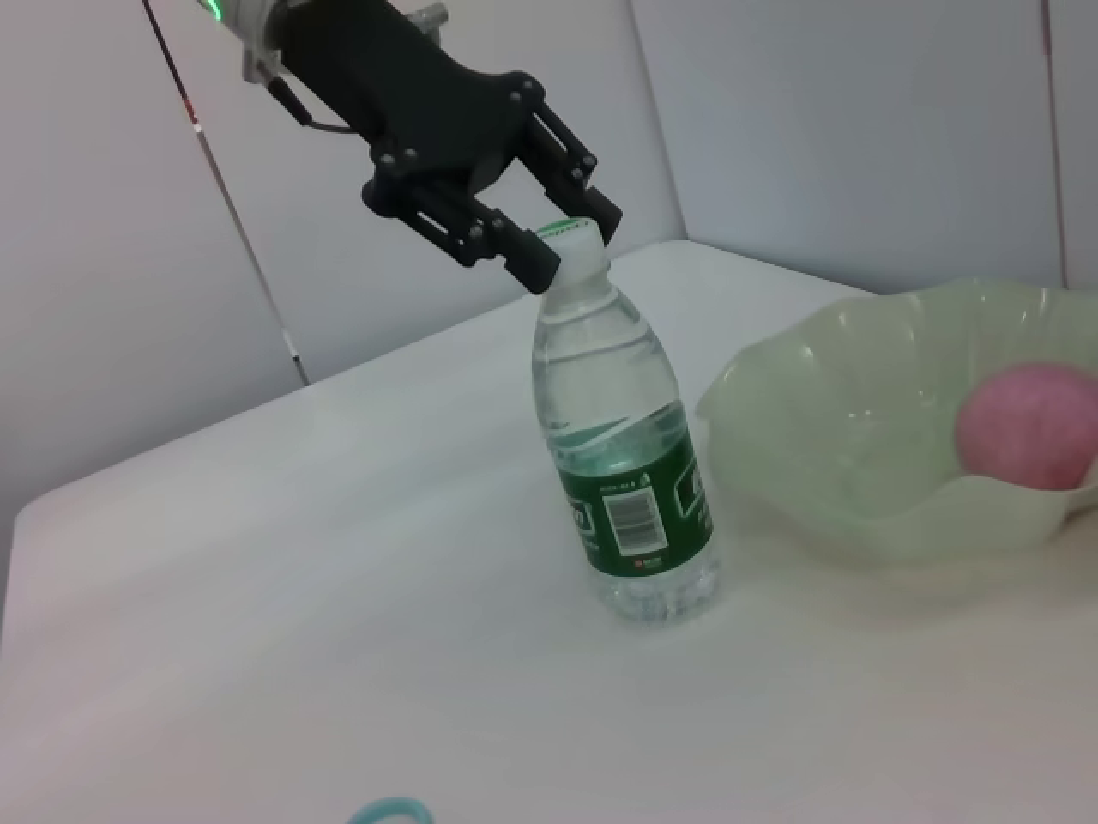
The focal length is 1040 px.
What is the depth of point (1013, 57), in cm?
55.8
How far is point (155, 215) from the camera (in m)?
0.806
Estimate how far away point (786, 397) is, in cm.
54.4
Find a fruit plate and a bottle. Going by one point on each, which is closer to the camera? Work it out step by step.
Fruit plate: at (829, 416), depth ~ 55.0 cm
Bottle: at (611, 416), depth ~ 44.2 cm
Depths: 44.2 < 55.0
Closer: bottle
